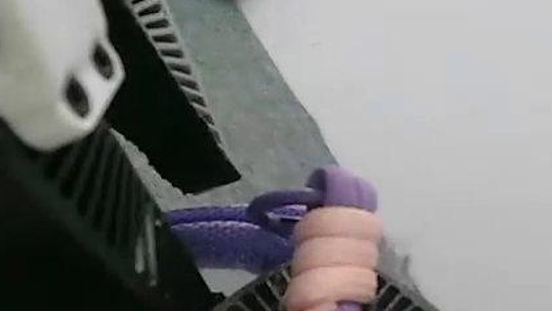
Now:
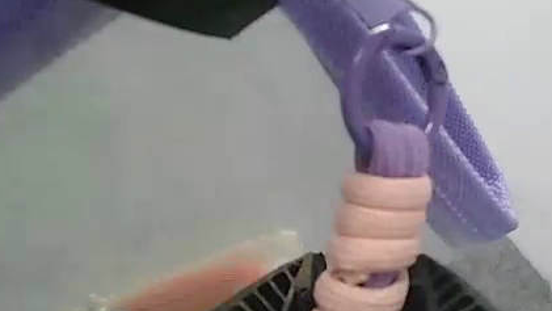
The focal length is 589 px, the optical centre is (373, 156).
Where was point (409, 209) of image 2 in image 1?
moved
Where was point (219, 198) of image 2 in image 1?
hidden
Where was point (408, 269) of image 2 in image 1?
on the gripper
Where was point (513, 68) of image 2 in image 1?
[452, 144]
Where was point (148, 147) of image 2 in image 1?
hidden
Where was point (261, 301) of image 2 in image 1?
on the gripper
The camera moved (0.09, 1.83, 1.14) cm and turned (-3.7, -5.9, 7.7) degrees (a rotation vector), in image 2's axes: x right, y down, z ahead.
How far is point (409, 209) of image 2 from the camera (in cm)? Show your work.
Match in image 1: it moved, so can't triangulate
Estimated depth ≈ 10.8 cm
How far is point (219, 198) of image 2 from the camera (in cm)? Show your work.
Match in image 1: hidden, so can't triangulate
Estimated depth ≈ 38.1 cm
